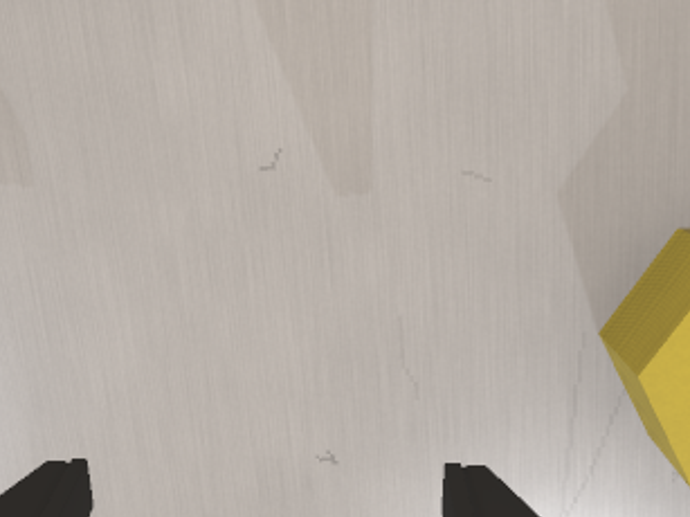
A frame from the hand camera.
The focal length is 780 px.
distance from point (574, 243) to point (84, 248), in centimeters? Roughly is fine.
9 cm
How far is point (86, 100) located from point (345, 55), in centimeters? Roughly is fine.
4 cm
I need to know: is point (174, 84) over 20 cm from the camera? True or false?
false
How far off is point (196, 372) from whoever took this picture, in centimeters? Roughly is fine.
14 cm
